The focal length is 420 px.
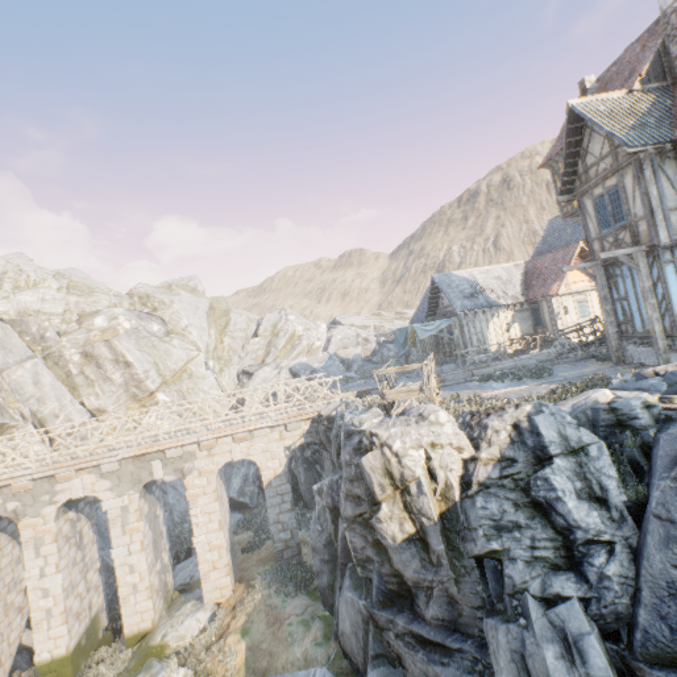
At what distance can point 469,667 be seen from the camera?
9.18 meters

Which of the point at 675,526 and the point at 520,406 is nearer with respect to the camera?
the point at 675,526

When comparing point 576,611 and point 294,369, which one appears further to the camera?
point 294,369

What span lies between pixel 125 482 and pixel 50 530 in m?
2.98

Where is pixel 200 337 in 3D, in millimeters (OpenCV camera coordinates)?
(-12179, -159, 37715)

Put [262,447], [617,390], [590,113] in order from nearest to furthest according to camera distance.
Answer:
[617,390], [590,113], [262,447]

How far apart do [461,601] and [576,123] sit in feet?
54.0

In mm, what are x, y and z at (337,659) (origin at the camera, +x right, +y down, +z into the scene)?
(-2, 9693, 13431)

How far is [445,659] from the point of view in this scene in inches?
378

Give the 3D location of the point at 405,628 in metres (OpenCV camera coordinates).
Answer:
(1.61, 6.94, 10.55)

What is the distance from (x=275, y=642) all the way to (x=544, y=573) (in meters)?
10.3

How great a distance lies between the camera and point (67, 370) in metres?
31.1

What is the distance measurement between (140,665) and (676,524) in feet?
57.3

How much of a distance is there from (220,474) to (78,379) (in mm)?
17599

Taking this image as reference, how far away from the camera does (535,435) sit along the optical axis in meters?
9.52

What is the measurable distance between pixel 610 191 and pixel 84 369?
112 feet

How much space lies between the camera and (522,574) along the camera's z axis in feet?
27.4

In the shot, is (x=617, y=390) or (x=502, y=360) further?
(x=502, y=360)

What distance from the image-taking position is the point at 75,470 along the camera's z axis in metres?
16.9

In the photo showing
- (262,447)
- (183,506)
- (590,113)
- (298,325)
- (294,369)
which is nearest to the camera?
(590,113)

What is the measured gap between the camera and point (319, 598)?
53.5 ft

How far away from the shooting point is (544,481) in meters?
8.90

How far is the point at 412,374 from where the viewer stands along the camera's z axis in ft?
88.7
